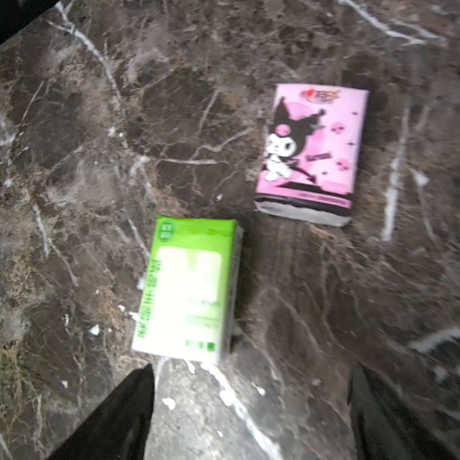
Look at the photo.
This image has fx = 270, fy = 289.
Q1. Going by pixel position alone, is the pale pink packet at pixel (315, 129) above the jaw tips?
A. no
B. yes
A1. B

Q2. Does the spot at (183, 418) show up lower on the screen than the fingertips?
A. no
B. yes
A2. B

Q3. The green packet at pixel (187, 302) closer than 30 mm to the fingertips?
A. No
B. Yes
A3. A

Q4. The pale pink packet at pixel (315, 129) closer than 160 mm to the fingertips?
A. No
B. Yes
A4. B

